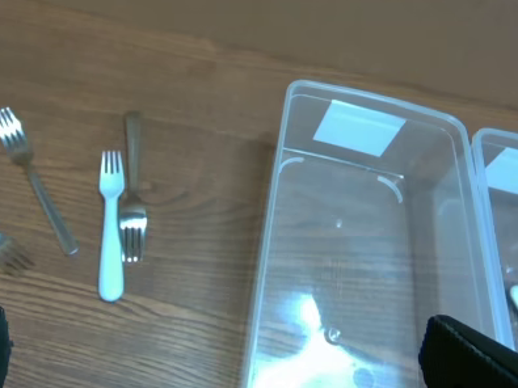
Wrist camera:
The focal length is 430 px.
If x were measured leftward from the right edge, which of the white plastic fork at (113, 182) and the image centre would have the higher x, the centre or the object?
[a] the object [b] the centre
[a]
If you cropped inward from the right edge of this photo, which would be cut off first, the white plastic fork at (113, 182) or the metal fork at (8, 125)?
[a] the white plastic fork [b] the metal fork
[a]
